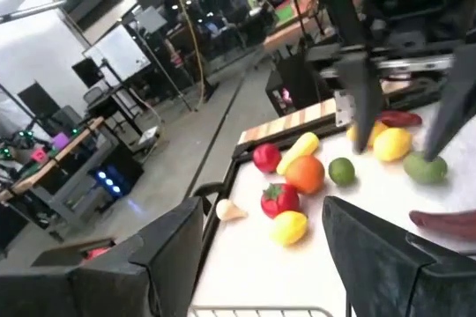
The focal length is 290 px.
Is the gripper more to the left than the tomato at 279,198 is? yes
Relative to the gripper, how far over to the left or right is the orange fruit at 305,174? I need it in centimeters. right 11.7 cm
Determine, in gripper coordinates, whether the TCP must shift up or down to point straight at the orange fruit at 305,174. down
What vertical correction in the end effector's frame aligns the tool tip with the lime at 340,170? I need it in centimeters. down 13.6 cm
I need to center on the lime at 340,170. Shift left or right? right
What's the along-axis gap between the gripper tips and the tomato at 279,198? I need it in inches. 14.2 in
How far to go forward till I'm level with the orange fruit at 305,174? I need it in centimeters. 39.5 cm
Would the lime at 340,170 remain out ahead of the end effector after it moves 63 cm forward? no
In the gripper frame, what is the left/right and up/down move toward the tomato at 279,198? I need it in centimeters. right 6.6 cm and down 18.1 cm
